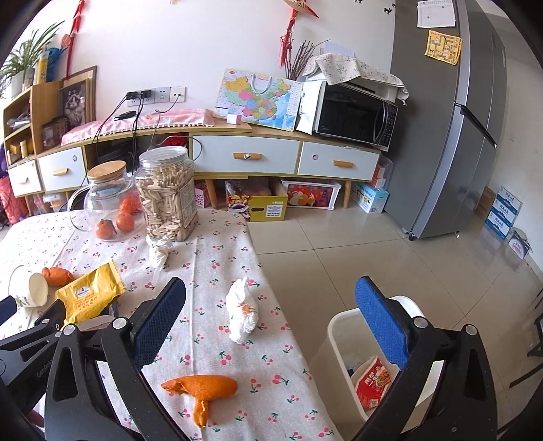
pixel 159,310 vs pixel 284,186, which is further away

pixel 284,186

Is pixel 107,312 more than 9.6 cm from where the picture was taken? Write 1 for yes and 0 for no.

1

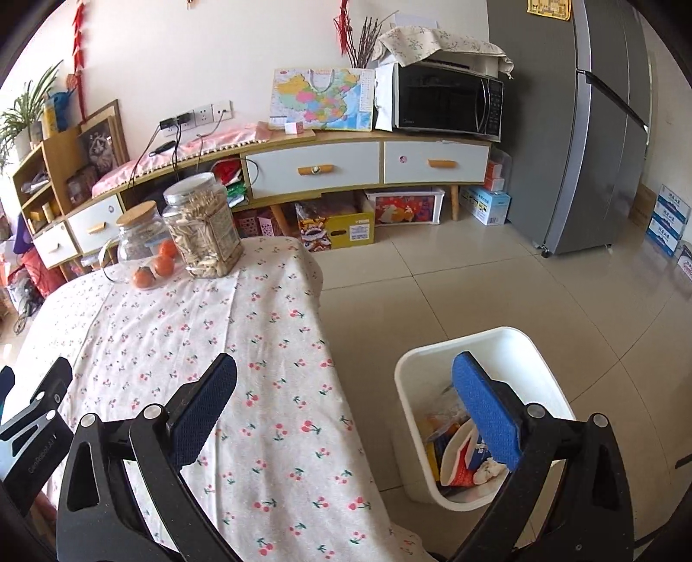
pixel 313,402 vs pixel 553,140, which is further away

pixel 553,140

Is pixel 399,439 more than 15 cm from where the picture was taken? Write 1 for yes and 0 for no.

1

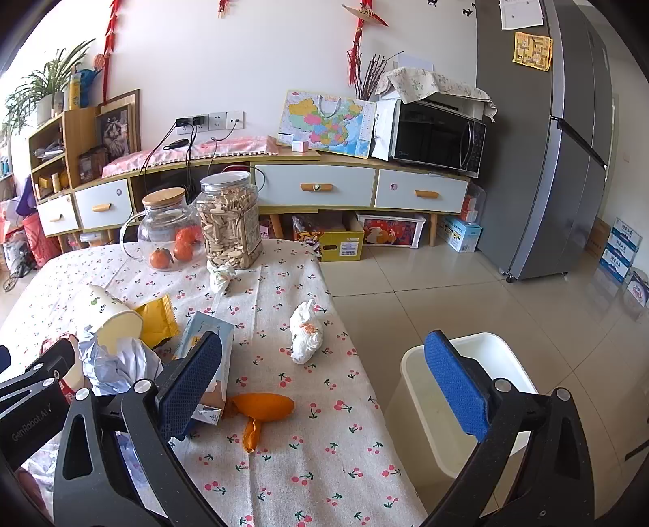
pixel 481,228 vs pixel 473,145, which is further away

pixel 481,228

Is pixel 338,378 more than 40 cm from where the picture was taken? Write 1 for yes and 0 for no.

0

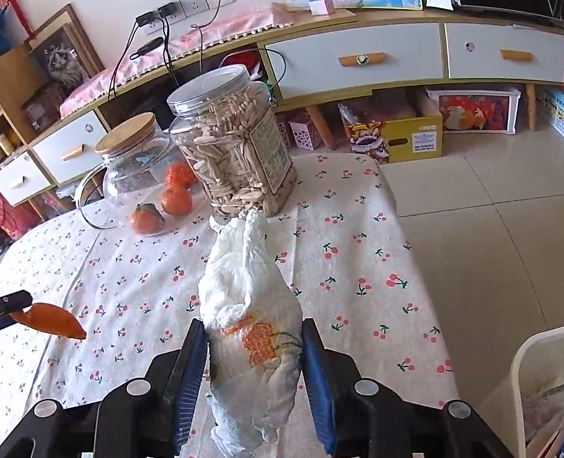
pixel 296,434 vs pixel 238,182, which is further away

pixel 238,182

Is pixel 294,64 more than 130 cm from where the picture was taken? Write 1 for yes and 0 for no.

0

